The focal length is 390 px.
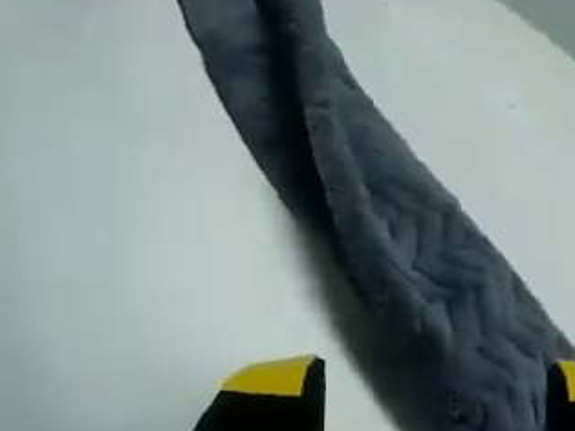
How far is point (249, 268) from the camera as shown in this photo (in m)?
0.179

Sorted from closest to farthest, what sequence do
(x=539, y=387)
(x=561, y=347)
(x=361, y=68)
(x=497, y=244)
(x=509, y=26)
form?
1. (x=539, y=387)
2. (x=561, y=347)
3. (x=497, y=244)
4. (x=361, y=68)
5. (x=509, y=26)

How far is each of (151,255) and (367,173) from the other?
120 mm

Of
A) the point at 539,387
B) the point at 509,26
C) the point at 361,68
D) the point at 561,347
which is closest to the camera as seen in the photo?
the point at 539,387

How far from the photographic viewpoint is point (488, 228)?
0.768ft

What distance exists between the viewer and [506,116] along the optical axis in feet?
1.170

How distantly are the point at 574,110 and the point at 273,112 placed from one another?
1.621ft

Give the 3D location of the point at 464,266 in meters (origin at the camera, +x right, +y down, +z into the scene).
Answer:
(0.084, 0.026, 0.172)

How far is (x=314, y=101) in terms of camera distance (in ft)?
0.706

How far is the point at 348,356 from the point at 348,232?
5.5cm

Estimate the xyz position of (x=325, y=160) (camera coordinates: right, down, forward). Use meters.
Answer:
(0.018, -0.027, 0.191)

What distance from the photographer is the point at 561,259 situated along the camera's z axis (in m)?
0.231

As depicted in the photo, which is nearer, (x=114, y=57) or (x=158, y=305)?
(x=158, y=305)

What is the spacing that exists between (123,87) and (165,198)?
98 millimetres

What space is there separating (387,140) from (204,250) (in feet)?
0.443

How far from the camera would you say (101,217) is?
175 millimetres

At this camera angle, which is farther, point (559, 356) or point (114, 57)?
point (114, 57)

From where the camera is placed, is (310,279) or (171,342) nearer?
(171,342)

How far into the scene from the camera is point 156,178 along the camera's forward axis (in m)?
0.197

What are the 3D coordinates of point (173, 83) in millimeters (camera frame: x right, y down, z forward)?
(-83, -85, 248)

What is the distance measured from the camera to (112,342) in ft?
0.465

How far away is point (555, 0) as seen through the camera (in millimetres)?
1824

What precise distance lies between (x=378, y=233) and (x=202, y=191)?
93 millimetres
